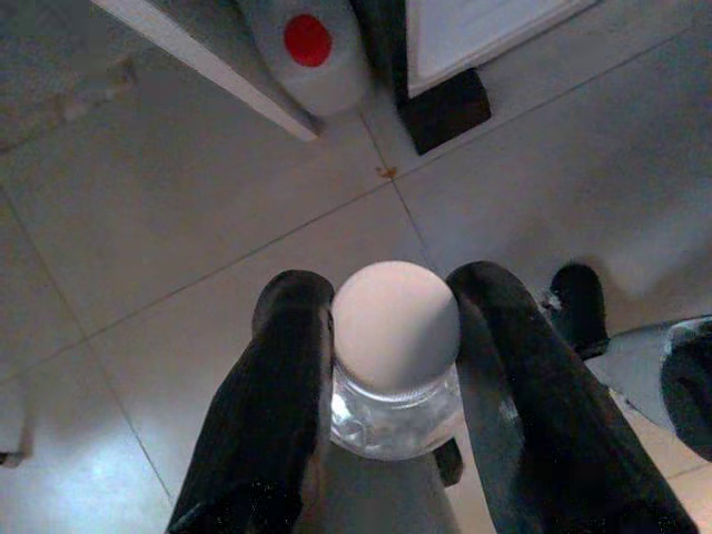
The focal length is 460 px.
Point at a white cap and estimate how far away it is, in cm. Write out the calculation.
Position in the image: (396, 319)
Opposite edges: (396, 261), (396, 394)
Size in pixels = 394 - 261 = 133 px
Real size: about 2.6 cm
Depth = focal length * real size / size in pixels = 460 * 2.6 / 133 = 9.0 cm
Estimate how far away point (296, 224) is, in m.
0.662
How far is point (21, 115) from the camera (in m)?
0.698
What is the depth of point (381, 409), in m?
0.101
